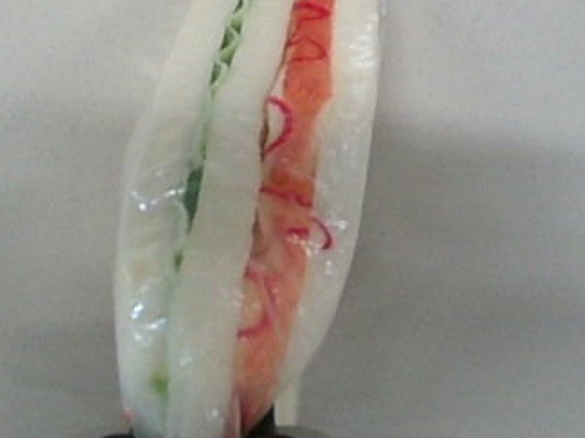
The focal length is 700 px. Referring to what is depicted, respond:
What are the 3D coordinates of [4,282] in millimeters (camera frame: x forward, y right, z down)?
(225, -94, 21)

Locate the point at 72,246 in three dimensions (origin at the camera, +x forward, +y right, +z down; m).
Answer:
(0.222, -0.071, 0.009)

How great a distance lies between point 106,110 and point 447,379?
0.145 meters

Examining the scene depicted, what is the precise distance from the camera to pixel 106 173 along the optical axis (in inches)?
8.46

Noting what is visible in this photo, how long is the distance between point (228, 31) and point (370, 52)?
0.112 ft

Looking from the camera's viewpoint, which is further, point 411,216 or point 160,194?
point 411,216

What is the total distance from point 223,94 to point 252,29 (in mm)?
24

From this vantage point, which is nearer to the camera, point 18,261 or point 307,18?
point 307,18

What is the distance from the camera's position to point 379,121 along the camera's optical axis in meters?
0.215

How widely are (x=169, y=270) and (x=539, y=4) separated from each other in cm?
14.3

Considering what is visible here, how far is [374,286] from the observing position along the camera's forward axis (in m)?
0.232

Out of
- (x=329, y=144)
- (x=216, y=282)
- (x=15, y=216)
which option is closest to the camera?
(x=216, y=282)

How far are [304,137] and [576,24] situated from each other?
0.110m

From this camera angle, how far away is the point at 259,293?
133mm

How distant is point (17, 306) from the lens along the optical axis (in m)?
0.227

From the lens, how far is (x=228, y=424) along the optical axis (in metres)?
0.121

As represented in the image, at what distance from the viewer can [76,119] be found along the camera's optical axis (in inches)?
8.23

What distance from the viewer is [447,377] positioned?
0.802 ft

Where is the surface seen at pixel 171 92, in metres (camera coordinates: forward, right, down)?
(0.152, -0.027, -0.028)

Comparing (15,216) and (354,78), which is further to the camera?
(15,216)

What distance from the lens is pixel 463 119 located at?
21.6cm

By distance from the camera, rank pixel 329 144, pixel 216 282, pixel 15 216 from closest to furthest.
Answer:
pixel 216 282, pixel 329 144, pixel 15 216

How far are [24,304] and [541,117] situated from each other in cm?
17.6
